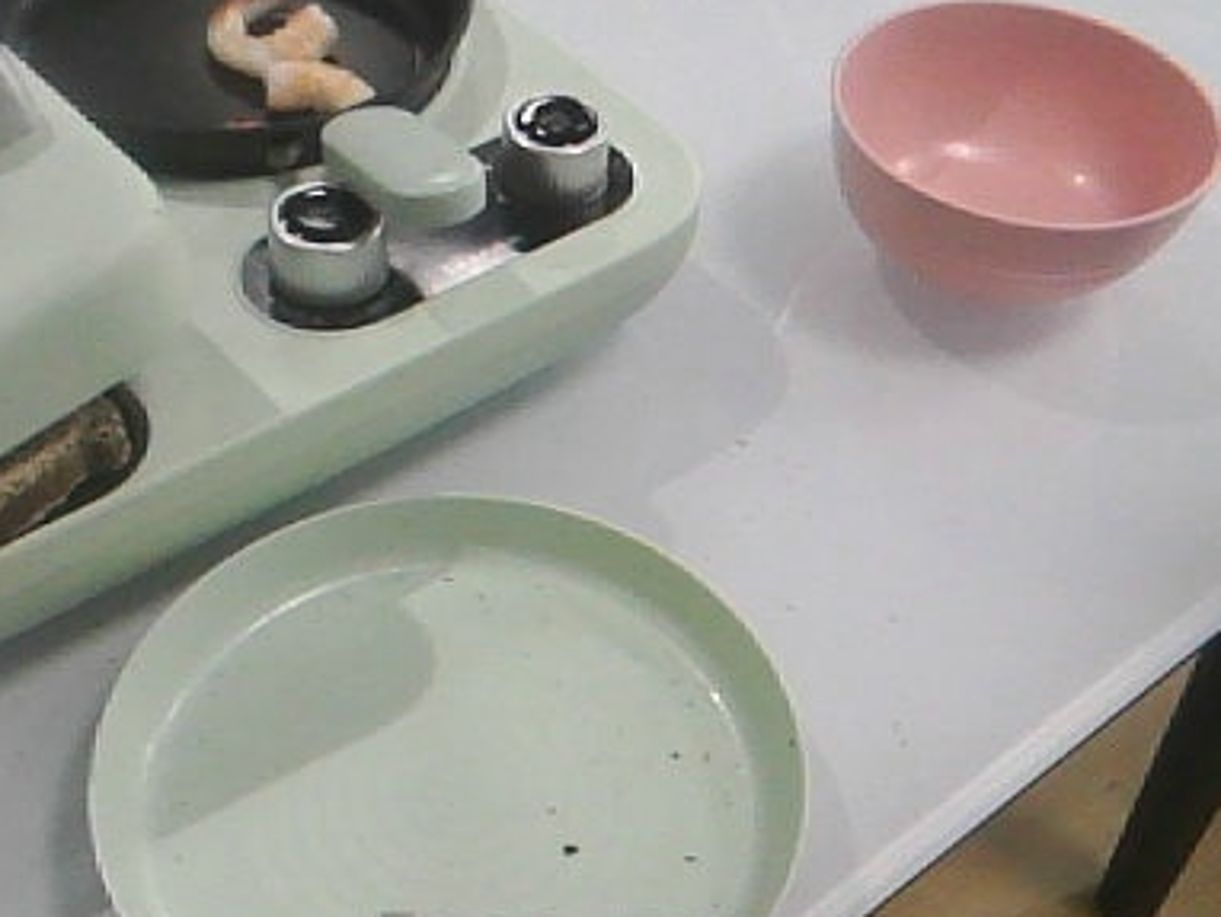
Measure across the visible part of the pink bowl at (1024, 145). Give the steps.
Physical size ≈ 13.2 cm
Opposite edges: (839, 150), (1219, 150)
Size in the image = 1219 - 839 = 380 px
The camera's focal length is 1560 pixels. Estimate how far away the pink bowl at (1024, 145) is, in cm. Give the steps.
Distance = focal length * physical size / size in the image = 1560 * 13.2 / 380 = 54.2 cm
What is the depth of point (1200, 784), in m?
1.11
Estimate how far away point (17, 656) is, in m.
0.45
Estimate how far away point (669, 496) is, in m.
0.50
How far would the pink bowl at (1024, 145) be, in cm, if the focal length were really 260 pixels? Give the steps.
Distance = focal length * physical size / size in the image = 260 * 13.2 / 380 = 9.0 cm
